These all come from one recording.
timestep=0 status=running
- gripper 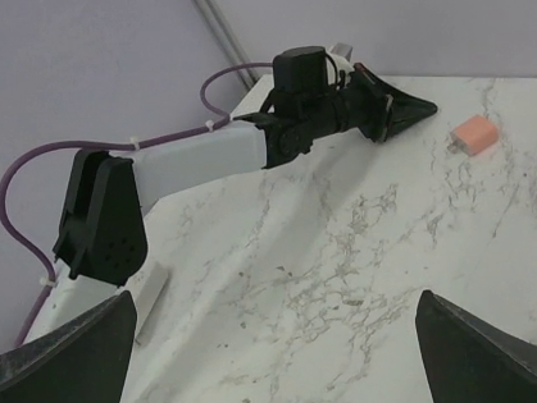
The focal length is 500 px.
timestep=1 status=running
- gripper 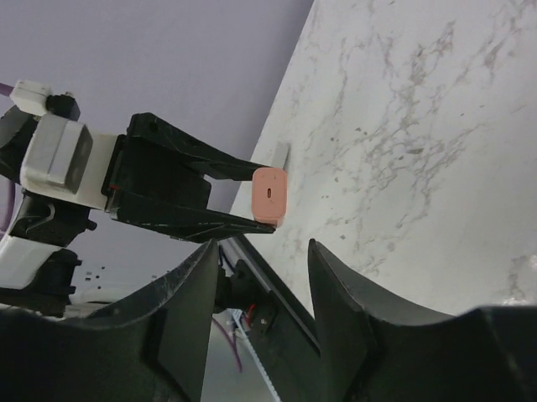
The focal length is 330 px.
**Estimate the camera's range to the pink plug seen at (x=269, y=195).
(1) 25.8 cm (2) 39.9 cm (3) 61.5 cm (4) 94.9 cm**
1

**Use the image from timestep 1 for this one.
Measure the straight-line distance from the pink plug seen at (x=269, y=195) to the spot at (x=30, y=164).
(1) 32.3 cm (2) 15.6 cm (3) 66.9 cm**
2

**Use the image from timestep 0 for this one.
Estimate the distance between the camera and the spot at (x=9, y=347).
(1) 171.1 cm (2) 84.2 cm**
2

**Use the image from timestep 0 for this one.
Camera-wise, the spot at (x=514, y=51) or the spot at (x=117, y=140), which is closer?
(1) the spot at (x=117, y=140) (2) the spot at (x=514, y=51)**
2

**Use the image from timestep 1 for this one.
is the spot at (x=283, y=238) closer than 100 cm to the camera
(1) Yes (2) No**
1

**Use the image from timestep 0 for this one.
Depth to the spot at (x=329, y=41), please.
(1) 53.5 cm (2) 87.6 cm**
2

